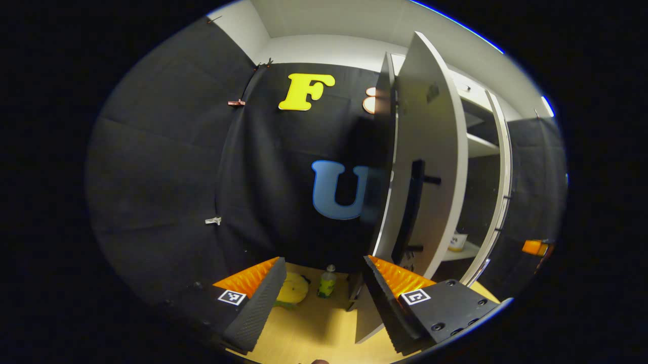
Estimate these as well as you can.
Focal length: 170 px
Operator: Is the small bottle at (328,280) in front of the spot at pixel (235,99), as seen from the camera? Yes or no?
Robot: Yes.
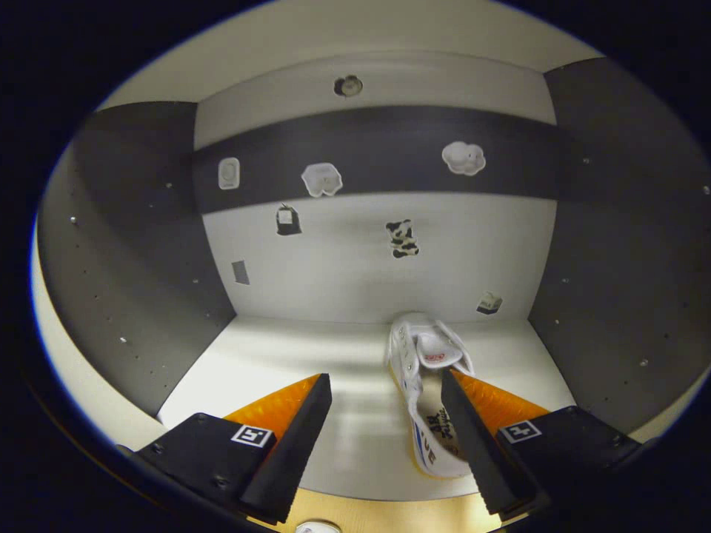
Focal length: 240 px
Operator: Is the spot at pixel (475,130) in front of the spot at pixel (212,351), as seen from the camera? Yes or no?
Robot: Yes.
